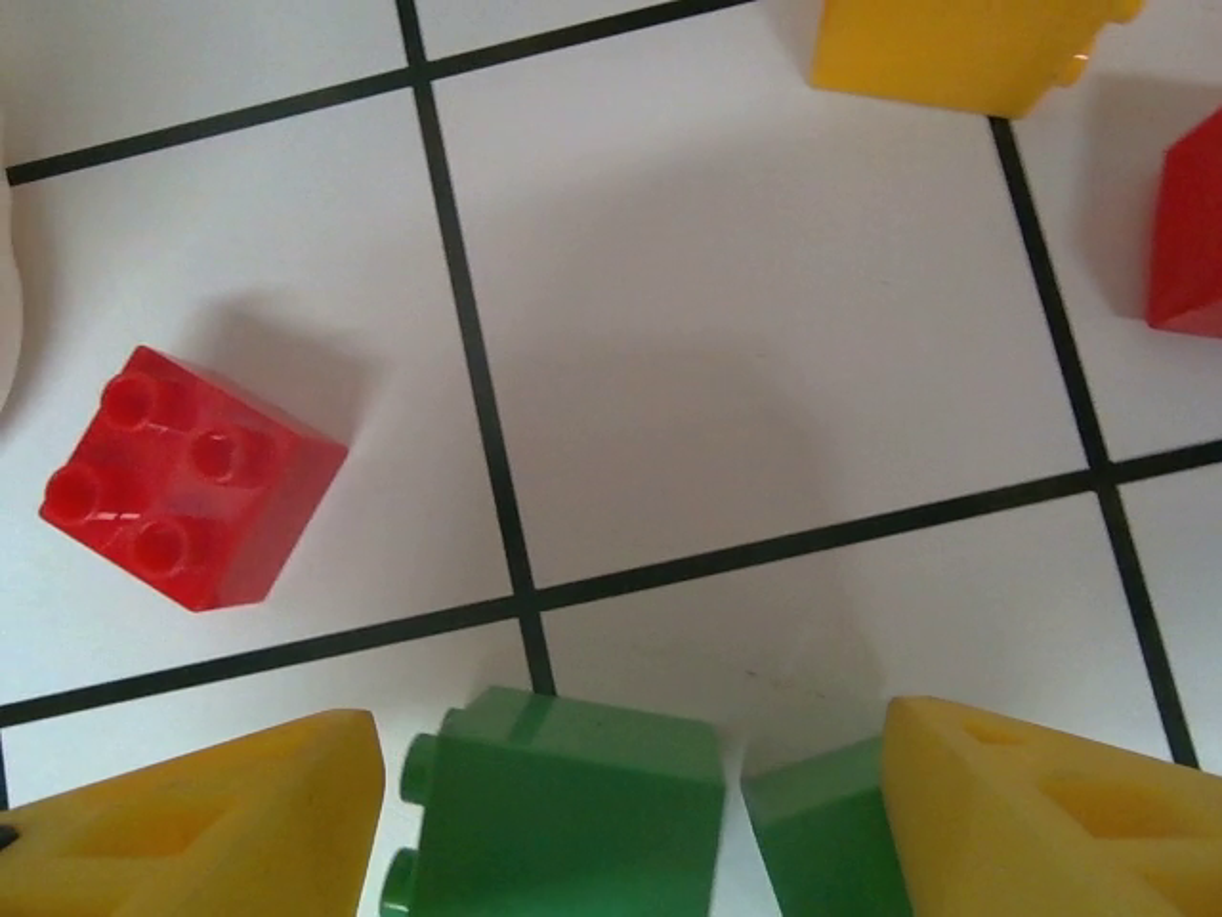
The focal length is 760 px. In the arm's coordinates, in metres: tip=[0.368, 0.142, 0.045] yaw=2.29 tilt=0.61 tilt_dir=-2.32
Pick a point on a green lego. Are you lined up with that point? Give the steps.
Green lego: pixel (566, 807)
Where the gripper would land, going straight down: (632, 728)
Gap right in the image: about -0.008 m
Gap up in the image: about -0.009 m
Image right, in the arm's axes = (cos(yaw), sin(yaw)) = (cos(2.29), sin(2.29)) = (-0.659, 0.752)
Image up, in the arm's axes = (-sin(yaw), cos(yaw)) = (-0.752, -0.659)
Move = gap right * image right + gap up * image up = -0.008 * (-0.659, 0.752) + (-0.009) * (-0.752, -0.659) = (0.012, 0.000) m
Goal = tip + move = (0.368, 0.142) + (0.012, 0.000) = (0.380, 0.142) m
Distance to move = sqrt(0.012^2 + 0.000^2) = 0.012 m
Lined up (within 0.02 m)? 0.012 < 0.02, so yes
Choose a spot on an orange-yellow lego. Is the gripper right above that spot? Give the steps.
Orange-yellow lego: pixel (969, 56)
Where the gripper would land, going straight down: (632, 728)
Gap right in the image: about 0.056 m
Gap up in the image: about 0.101 m
Image right, in the arm's axes = (cos(yaw), sin(yaw)) = (cos(2.29), sin(2.29)) = (-0.659, 0.752)
Image up, in the arm's axes = (-sin(yaw), cos(yaw)) = (-0.752, -0.659)
Move = gap right * image right + gap up * image up = 0.056 * (-0.659, 0.752) + 0.101 * (-0.752, -0.659) = (-0.113, -0.024) m
Goal = tip + move = (0.368, 0.142) + (-0.113, -0.024) = (0.255, 0.118) m
Distance to move = sqrt((-0.113)^2 + (-0.024)^2) = 0.116 m
Lined up (within 0.02 m)? 0.116 >= 0.02, so no
